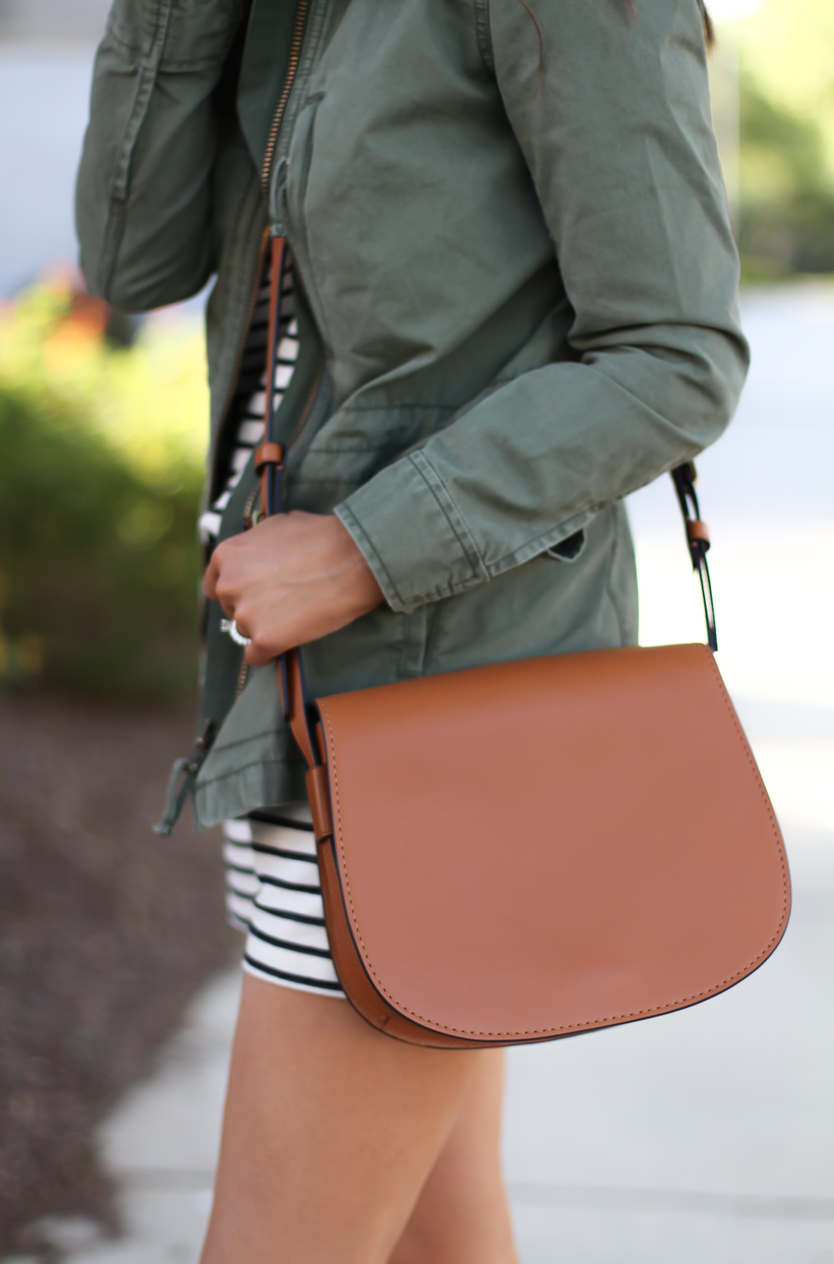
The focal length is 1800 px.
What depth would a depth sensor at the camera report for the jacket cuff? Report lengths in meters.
1.070 m.
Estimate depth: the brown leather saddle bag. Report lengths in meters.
1.075 m.
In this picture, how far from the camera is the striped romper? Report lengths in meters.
1.146 m.
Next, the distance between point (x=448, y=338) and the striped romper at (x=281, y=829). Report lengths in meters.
0.327 m.
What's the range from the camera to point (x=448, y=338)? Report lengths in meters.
1.103 m.
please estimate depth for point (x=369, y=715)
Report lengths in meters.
1.083 m.
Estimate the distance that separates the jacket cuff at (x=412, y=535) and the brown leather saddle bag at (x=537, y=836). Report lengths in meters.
0.195 m.
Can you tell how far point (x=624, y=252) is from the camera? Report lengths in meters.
1.054 m.
